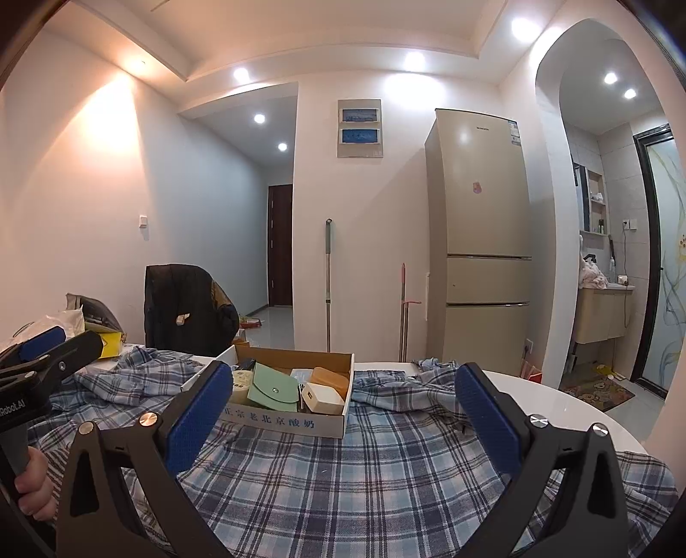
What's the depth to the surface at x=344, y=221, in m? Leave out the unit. 1.744
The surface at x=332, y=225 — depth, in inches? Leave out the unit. 69.1
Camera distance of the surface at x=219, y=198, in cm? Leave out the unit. 286.3
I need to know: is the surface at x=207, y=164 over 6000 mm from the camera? no
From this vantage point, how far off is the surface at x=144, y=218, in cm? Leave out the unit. 165.8
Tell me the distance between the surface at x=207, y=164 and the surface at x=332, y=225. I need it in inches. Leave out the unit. 75.7
